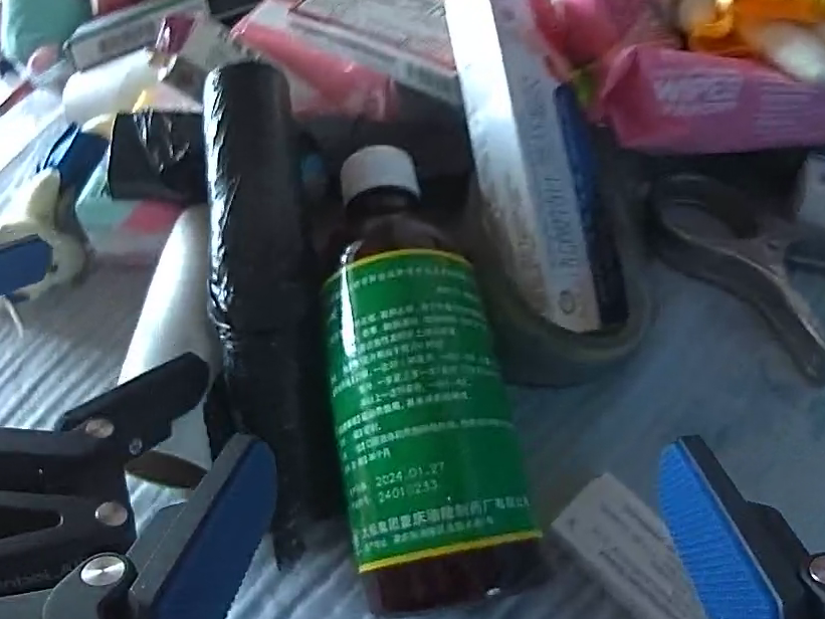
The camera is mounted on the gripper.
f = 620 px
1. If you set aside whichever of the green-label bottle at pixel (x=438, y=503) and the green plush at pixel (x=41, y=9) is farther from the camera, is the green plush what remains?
no
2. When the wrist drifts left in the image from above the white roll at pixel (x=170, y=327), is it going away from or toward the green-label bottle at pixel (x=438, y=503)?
away from
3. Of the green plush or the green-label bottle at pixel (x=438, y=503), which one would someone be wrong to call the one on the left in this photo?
the green-label bottle
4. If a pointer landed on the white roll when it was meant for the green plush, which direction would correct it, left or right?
left
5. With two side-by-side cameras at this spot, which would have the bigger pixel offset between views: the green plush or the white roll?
the white roll
